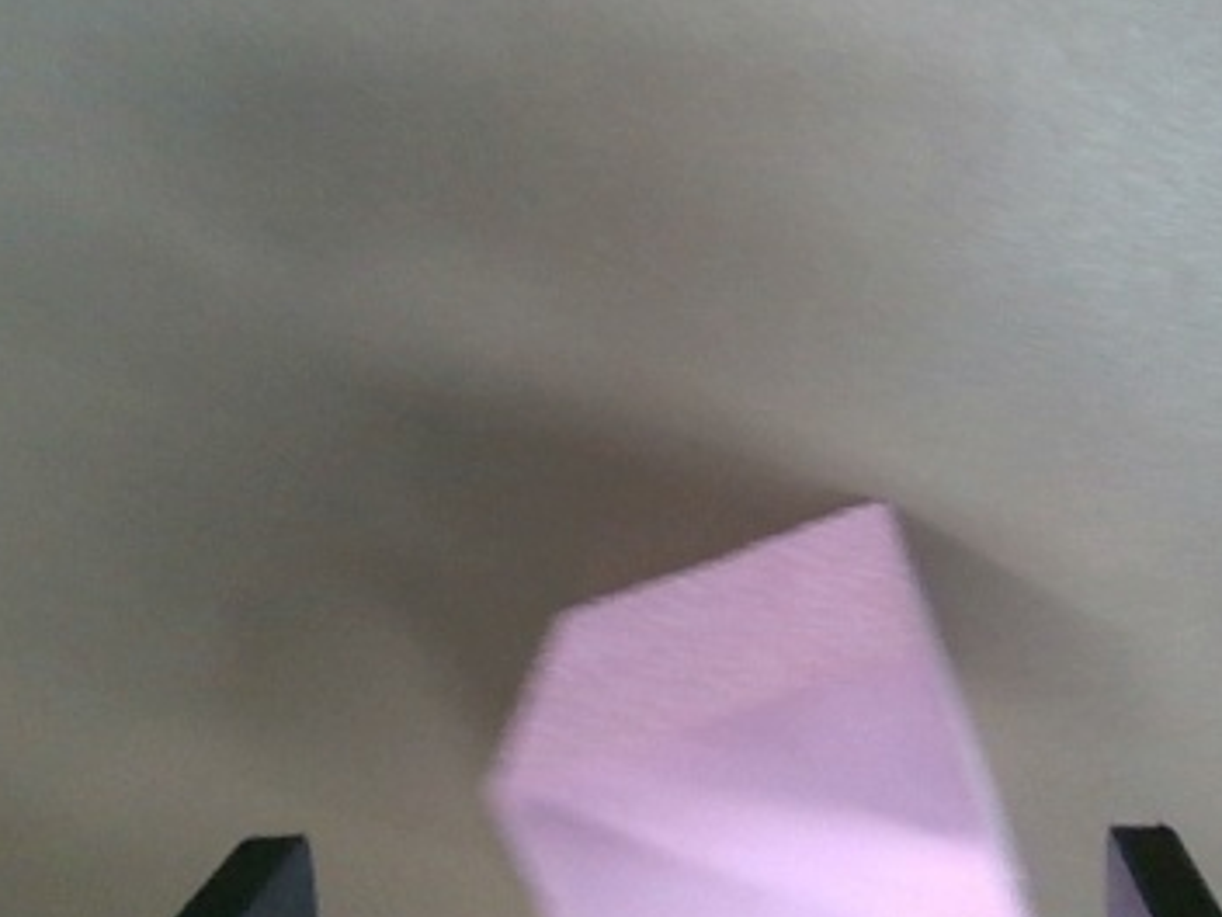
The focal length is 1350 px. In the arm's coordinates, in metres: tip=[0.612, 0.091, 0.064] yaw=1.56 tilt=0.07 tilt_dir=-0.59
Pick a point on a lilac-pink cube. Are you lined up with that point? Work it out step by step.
Lilac-pink cube: at (737, 790)
Where the gripper would land: (720, 816)
Offset right in the picture ~ 0.003 m
Offset up in the picture ~ 0.003 m
Picture right, in the arm's axes = (cos(yaw), sin(yaw)) = (cos(1.56), sin(1.56)) = (0.011, 1.000)
Picture up, in the arm's axes = (-sin(yaw), cos(yaw)) = (-1.000, 0.011)
Move = offset right * picture right + offset up * picture up = 0.003 * (0.011, 1.000) + 0.003 * (-1.000, 0.011) = (-0.003, 0.003) m
Target = tip + move = (0.612, 0.091) + (-0.003, 0.003) = (0.609, 0.094) m
Distance to move = sqrt((-0.003)**2 + 0.003**2) = 0.004 m
Lined up (within 0.02 m)? 0.004 < 0.02, so yes
